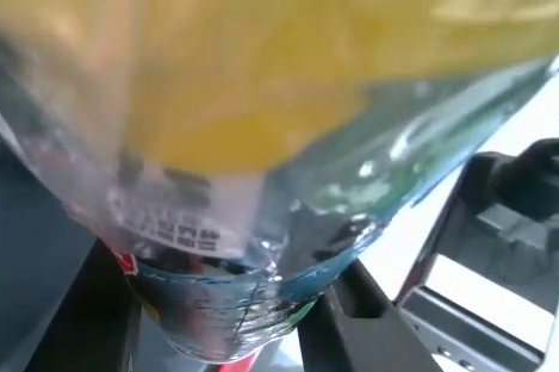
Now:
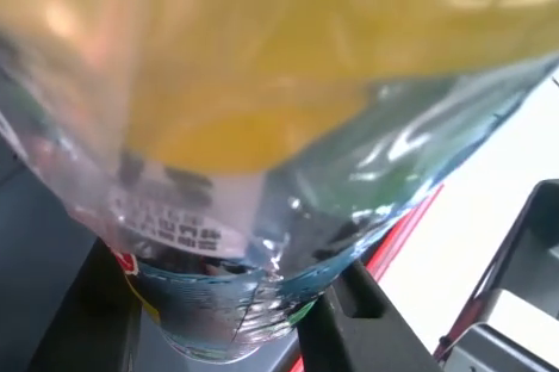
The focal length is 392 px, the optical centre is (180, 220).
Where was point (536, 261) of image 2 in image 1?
[466, 225]
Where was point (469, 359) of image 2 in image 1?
[413, 319]
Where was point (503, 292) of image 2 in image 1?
[439, 257]
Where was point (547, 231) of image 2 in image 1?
[474, 196]
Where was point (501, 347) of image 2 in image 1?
[438, 307]
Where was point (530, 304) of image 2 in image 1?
[462, 264]
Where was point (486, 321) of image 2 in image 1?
[424, 285]
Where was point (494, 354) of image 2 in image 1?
[433, 314]
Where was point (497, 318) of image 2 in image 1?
[434, 281]
